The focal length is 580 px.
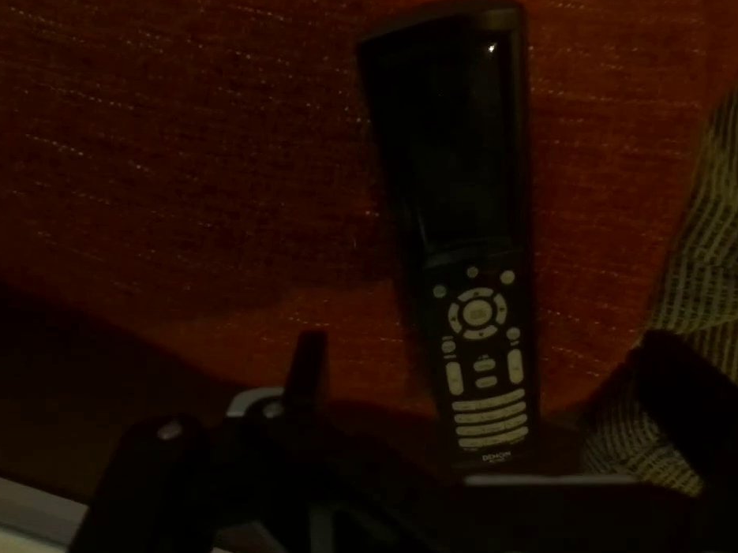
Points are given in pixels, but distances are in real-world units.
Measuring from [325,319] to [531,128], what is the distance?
13.1 centimetres

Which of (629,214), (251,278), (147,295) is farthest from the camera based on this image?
(147,295)

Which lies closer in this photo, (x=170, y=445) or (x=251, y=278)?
(x=170, y=445)

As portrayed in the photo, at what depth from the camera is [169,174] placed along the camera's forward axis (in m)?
0.268

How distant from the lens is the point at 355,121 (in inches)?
10.04

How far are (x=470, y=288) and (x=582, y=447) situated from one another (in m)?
0.157

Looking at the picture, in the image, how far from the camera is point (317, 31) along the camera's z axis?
25.8 cm

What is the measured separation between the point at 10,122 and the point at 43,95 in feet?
0.071

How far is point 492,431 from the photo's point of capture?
0.910 ft

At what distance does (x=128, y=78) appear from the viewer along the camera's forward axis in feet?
0.850

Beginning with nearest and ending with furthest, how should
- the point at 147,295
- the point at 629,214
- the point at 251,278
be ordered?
the point at 629,214 < the point at 251,278 < the point at 147,295

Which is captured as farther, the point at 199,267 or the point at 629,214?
the point at 199,267

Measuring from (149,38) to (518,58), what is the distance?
16.1 centimetres

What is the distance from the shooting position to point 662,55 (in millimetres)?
250

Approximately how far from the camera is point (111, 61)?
10.16 inches

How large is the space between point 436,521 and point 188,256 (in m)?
0.234

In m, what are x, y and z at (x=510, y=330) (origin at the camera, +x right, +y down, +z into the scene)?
(0.062, 0.024, 0.252)

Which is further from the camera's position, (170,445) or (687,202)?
(687,202)

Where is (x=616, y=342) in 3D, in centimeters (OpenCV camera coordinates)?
(11.2, 3.0, 26.2)

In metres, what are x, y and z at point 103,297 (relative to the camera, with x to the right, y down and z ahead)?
(-0.147, 0.012, 0.323)

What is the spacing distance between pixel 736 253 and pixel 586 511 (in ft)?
0.685

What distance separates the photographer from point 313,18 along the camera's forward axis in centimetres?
25.8

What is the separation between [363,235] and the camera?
0.861ft
